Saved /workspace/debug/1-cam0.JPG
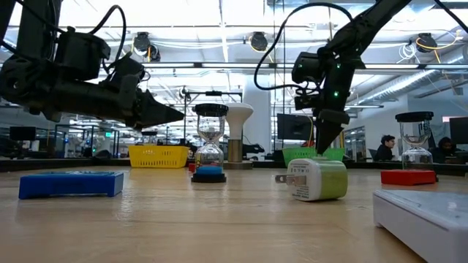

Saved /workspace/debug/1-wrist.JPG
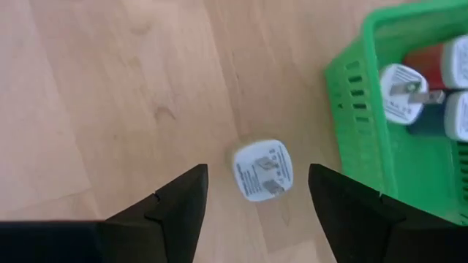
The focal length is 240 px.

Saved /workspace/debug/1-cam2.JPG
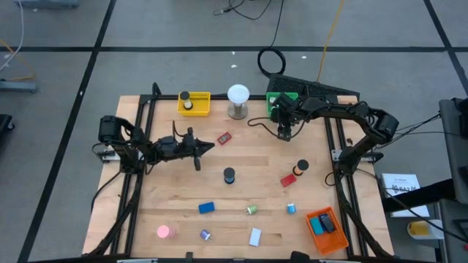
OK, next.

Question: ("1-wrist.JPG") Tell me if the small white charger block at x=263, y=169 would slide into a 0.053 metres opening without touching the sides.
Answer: Yes.

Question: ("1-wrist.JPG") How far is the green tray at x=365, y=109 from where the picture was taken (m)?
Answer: 0.115

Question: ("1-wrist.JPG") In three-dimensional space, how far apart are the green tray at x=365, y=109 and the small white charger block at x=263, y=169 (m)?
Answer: 0.058

